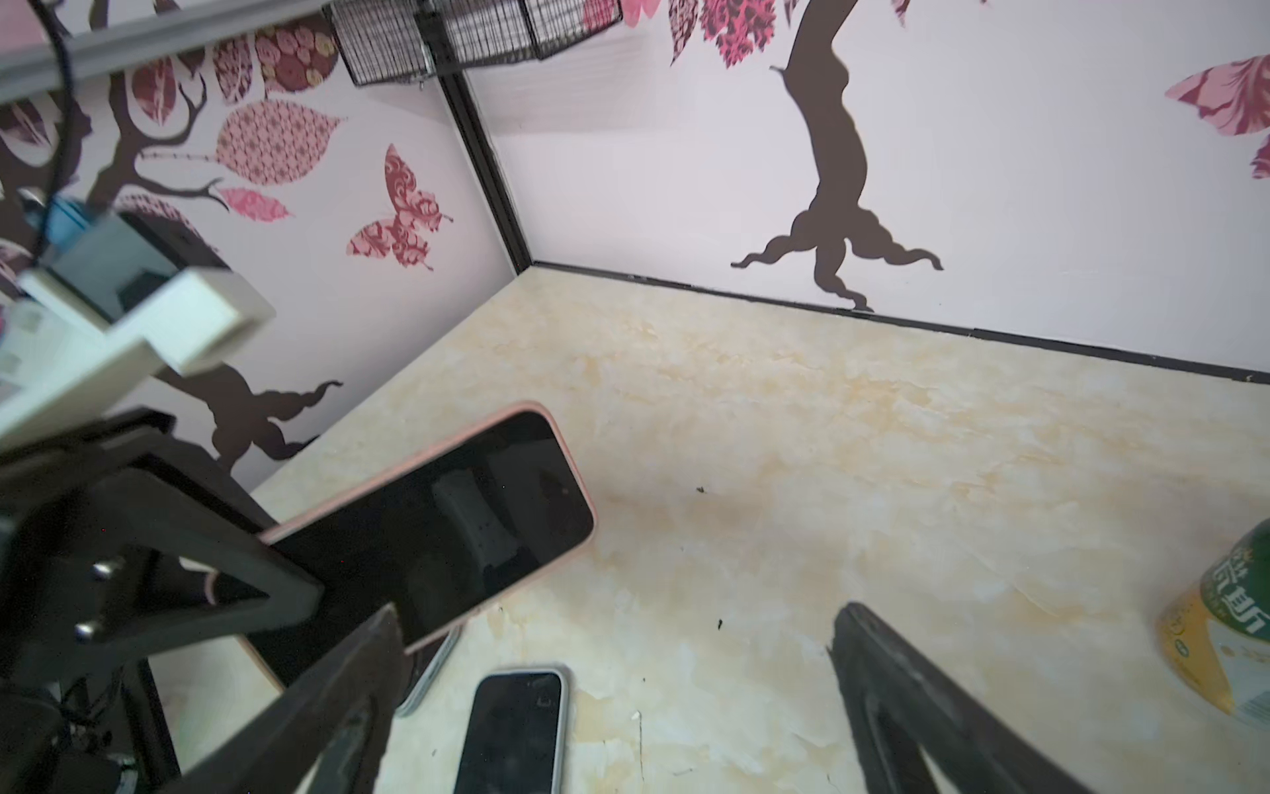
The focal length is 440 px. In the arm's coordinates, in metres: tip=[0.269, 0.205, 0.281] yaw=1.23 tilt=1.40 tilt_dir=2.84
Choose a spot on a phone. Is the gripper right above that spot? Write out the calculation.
Phone: at (440, 523)
Where the gripper would land: below the picture
Offset right in the picture ≈ -0.092 m
Offset up in the picture ≈ 0.074 m
Picture right, in the arm's axes = (cos(yaw), sin(yaw)) = (cos(1.23), sin(1.23)) = (0.334, 0.942)
Picture up, in the arm's axes = (-sin(yaw), cos(yaw)) = (-0.942, 0.334)
Move = offset right × picture right + offset up × picture up = -0.092 × (0.334, 0.942) + 0.074 × (-0.942, 0.334) = (-0.100, -0.062) m
New position = tip + move = (0.269, 0.205) + (-0.100, -0.062) = (0.169, 0.143) m
Length of the move = √((-0.100)² + (-0.062)²) = 0.118 m
Lined up (within 0.02 m)? 0.118 ≥ 0.02, so no
